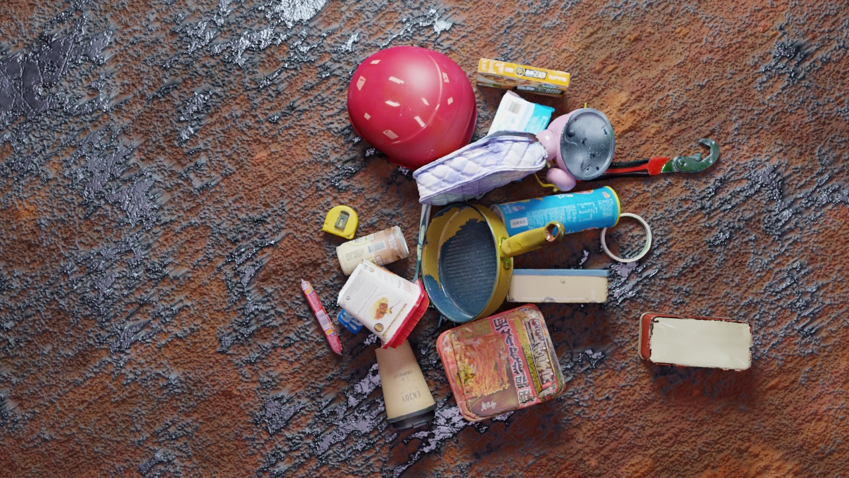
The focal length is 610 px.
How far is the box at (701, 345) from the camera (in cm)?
102.6
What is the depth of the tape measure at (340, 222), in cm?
108.0
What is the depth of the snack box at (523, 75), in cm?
104.6
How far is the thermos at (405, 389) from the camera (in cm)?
104.5
